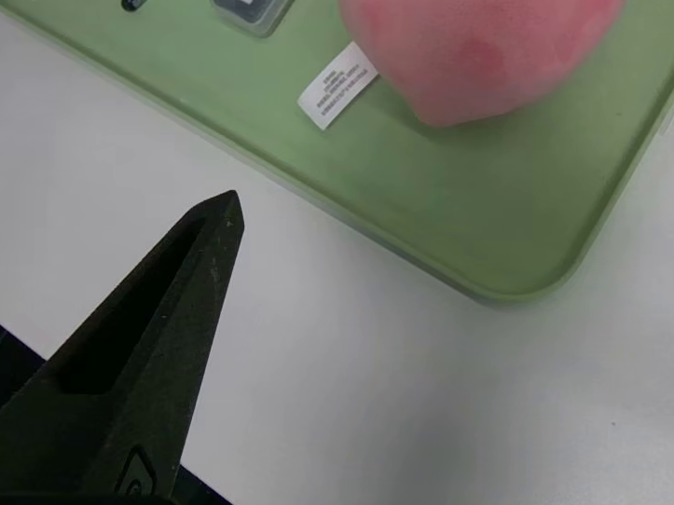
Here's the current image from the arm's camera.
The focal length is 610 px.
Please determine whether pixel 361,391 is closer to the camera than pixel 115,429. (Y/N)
N
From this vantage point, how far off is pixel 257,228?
31.4 cm or so.
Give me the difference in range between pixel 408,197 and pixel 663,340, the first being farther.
Roughly 4.1 cm.
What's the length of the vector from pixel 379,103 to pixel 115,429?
roughly 25.3 cm
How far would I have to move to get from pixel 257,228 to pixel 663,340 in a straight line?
Around 20.0 cm.
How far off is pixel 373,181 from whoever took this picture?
Depth: 29.9 cm.
